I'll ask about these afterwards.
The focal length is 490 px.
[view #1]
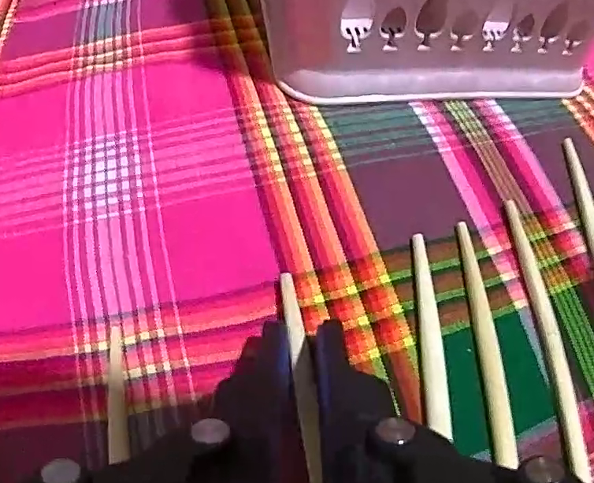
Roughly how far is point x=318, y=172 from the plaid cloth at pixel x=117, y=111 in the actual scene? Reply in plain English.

The plaid cloth at pixel x=117, y=111 lies at a distance from point x=318, y=172 of about 0.081 m.

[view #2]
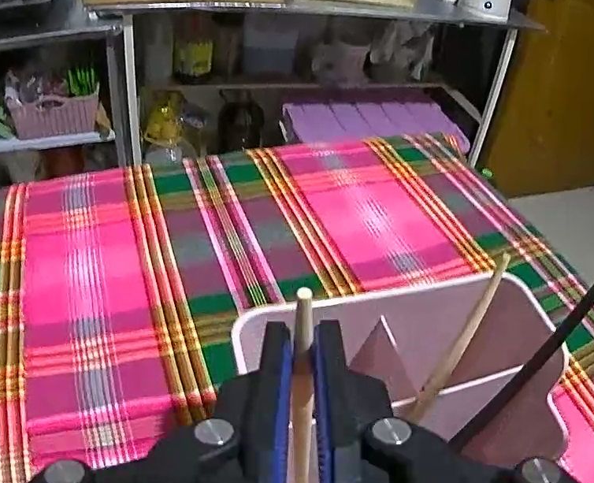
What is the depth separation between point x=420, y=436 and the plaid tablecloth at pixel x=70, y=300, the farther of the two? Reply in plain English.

The distance from the camera to the plaid tablecloth at pixel x=70, y=300 exceeds that to point x=420, y=436 by 0.280 m.

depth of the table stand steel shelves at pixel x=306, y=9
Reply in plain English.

From the lens, the table stand steel shelves at pixel x=306, y=9 are about 0.958 m away.

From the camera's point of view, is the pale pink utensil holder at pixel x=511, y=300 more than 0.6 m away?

no

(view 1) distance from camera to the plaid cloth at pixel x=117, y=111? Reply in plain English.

From where the picture was taken, the plaid cloth at pixel x=117, y=111 is about 0.171 m away.

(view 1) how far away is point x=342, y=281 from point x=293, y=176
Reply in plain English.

Point x=293, y=176 and point x=342, y=281 are 0.040 m apart.

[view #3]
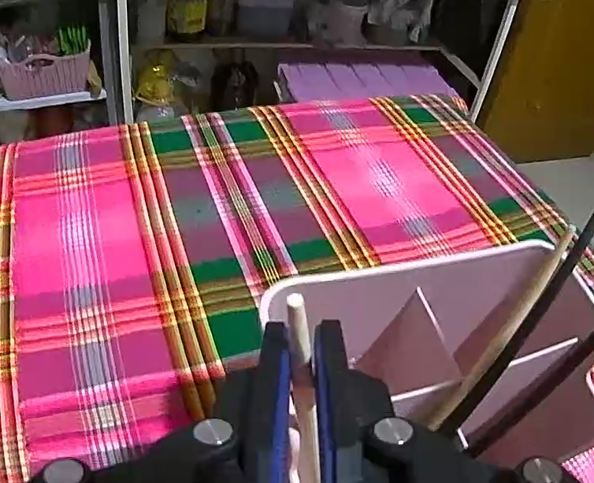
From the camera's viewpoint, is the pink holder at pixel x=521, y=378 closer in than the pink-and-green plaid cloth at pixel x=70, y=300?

yes

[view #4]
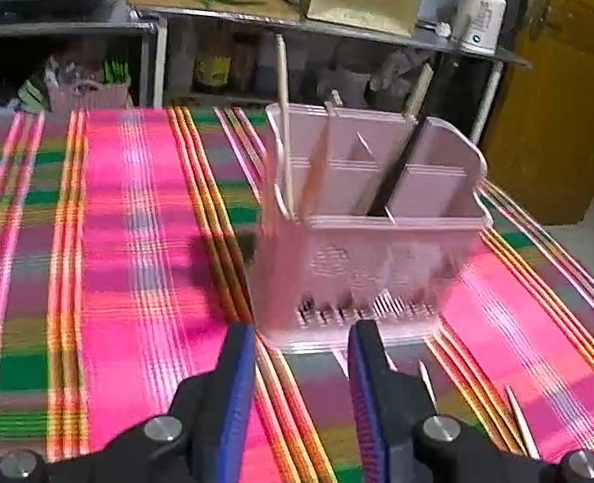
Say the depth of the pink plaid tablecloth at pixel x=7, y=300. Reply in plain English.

Measured from the camera, the pink plaid tablecloth at pixel x=7, y=300 is 0.313 m away.

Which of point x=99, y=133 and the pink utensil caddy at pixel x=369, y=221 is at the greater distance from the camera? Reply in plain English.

Depth comparison of point x=99, y=133 and the pink utensil caddy at pixel x=369, y=221: the farther is point x=99, y=133.

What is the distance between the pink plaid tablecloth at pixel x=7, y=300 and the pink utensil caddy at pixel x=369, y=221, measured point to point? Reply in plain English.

The estimated distance from the pink utensil caddy at pixel x=369, y=221 to the pink plaid tablecloth at pixel x=7, y=300 is 0.265 m.

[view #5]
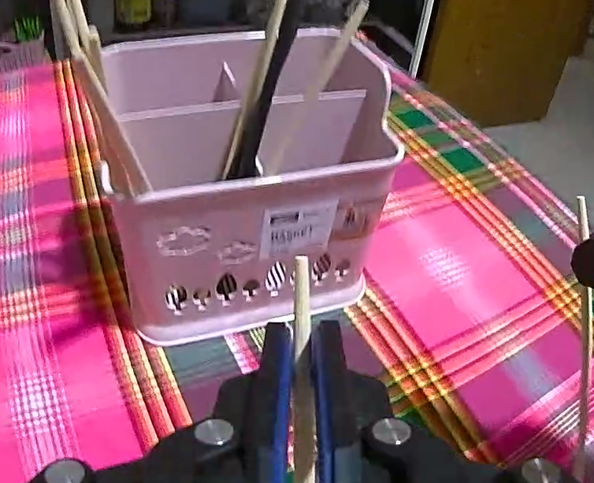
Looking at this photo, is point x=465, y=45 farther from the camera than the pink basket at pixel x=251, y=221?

yes

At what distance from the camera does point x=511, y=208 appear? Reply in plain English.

Point x=511, y=208 is at a depth of 0.389 m.

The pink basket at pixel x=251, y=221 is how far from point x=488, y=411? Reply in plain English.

A string stretched from point x=488, y=411 to the pink basket at pixel x=251, y=221 would measure 0.175 m.

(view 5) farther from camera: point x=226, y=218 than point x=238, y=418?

yes

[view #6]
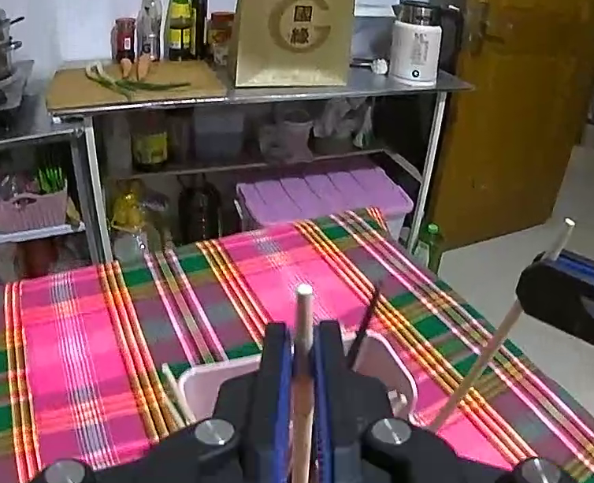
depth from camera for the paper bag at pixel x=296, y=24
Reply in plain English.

The camera is separated from the paper bag at pixel x=296, y=24 by 1.086 m.

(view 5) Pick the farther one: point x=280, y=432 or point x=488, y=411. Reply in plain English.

In terms of distance to the camera, between point x=280, y=432 and point x=488, y=411 the larger belongs to point x=488, y=411.

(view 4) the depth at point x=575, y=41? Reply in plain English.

From where the picture was taken, point x=575, y=41 is about 1.424 m away.

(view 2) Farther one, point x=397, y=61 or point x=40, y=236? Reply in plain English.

Between point x=397, y=61 and point x=40, y=236, the greater distance from the camera belongs to point x=397, y=61.

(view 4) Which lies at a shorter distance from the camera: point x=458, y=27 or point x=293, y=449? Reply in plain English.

Of point x=293, y=449 and point x=458, y=27, the one nearer the lens is point x=293, y=449.

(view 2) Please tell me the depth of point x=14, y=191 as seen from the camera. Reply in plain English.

Relative to the camera, point x=14, y=191 sits at a depth of 0.444 m.

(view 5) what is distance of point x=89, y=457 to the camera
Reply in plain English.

The range from the camera to point x=89, y=457 is 0.214 m.

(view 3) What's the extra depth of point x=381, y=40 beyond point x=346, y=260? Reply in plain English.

The depth of point x=381, y=40 minus the depth of point x=346, y=260 comes out to 1.026 m.

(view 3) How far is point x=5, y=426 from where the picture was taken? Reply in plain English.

Looking through the camera, point x=5, y=426 is about 0.243 m away.

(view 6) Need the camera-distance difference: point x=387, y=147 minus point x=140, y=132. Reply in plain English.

The depth offset of point x=387, y=147 relative to point x=140, y=132 is 0.292 m.

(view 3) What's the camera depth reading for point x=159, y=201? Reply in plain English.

Point x=159, y=201 sits 0.391 m from the camera.

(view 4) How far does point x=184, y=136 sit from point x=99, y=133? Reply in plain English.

The estimated distance from point x=184, y=136 to point x=99, y=133 is 0.104 m.

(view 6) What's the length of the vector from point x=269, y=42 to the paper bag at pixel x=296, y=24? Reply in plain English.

Between point x=269, y=42 and the paper bag at pixel x=296, y=24, the distance is 0.080 m.

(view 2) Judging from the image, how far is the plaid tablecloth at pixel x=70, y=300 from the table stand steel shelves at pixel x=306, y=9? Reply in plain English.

From the plaid tablecloth at pixel x=70, y=300 to the table stand steel shelves at pixel x=306, y=9 it is 0.837 m.

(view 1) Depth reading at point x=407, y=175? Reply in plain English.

Point x=407, y=175 sits 0.162 m from the camera.

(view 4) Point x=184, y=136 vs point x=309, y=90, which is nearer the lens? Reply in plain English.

Of point x=184, y=136 and point x=309, y=90, the lower depth value goes to point x=184, y=136.

